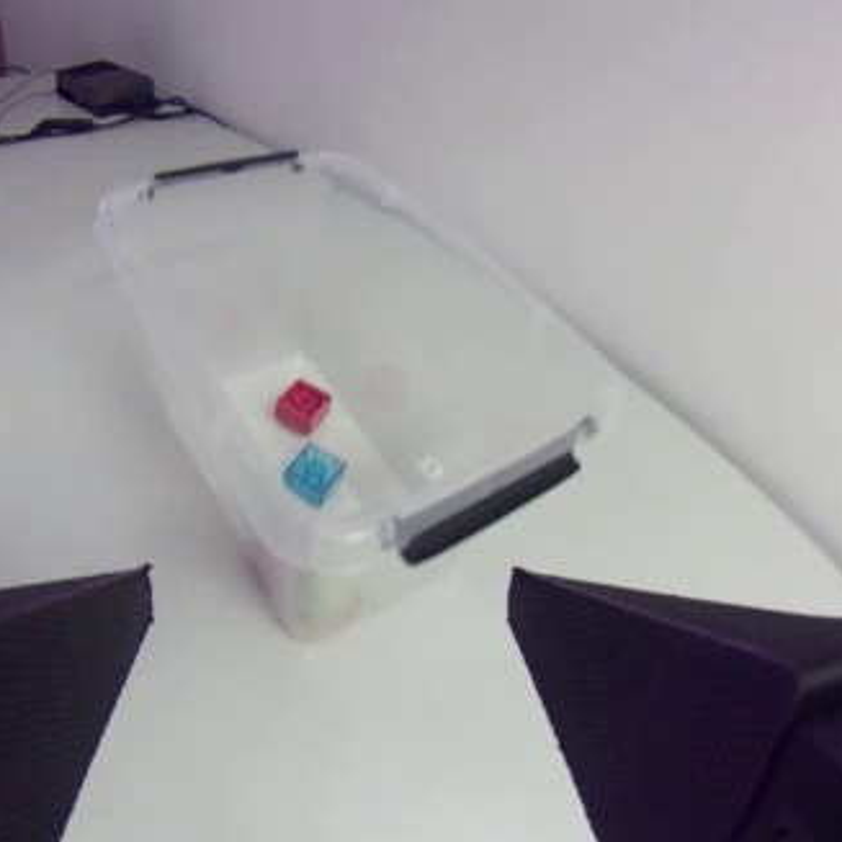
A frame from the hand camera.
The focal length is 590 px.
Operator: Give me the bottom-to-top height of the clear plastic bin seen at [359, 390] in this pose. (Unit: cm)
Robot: 18
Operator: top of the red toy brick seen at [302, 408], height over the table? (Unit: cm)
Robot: 3
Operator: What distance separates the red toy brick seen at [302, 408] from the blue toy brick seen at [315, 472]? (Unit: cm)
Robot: 6
